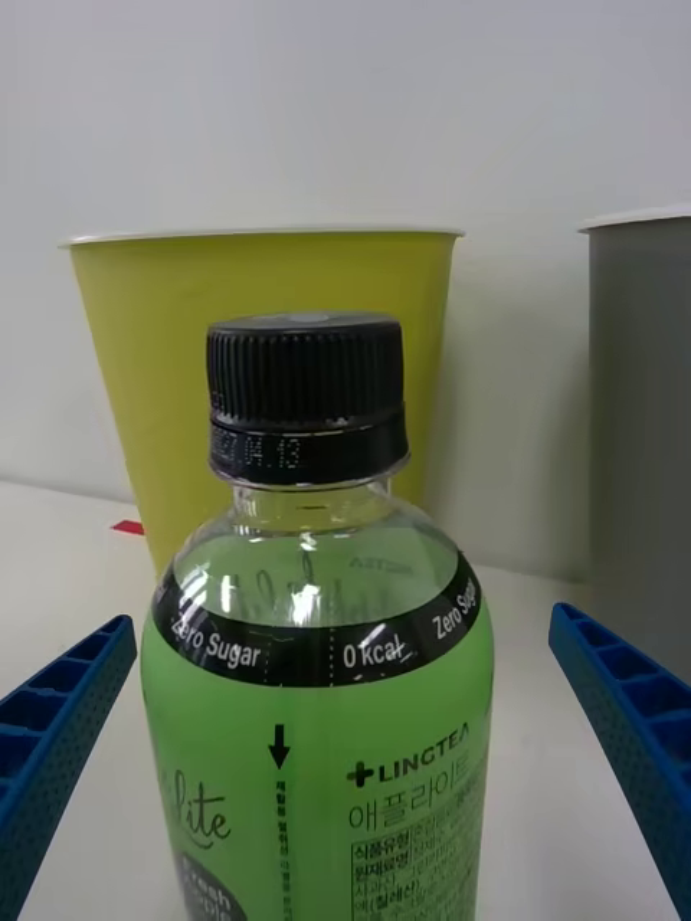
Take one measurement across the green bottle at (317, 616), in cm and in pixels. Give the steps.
Physical size: about 5.6 cm
Opposite edges: (148, 616), (488, 616)
Size in the image = 488 - 148 = 340 px
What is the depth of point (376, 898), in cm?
8.5
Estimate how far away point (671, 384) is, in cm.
19.1
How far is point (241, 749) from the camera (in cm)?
7.7
